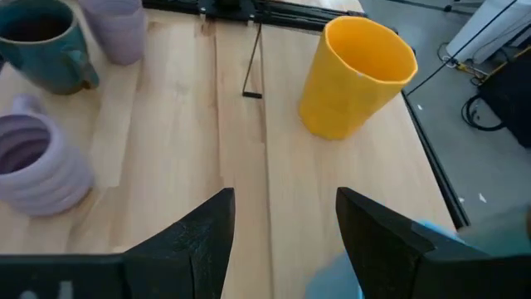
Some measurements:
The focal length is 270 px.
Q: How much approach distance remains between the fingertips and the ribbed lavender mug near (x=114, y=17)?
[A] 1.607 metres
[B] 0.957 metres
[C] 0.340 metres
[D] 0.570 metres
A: C
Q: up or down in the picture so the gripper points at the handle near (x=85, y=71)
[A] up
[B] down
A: A
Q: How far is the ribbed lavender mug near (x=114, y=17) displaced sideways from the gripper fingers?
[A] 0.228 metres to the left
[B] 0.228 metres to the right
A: A
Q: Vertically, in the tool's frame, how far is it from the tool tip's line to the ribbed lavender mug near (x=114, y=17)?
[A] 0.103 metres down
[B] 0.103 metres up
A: B
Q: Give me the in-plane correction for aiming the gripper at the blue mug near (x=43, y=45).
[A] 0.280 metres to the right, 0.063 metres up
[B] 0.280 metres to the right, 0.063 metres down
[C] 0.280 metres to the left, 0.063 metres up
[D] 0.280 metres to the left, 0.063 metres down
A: C
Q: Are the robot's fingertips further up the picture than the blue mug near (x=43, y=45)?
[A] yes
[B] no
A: B
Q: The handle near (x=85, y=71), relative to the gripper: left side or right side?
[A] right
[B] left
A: B
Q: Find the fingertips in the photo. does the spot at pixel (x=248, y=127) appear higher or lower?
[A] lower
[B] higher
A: B
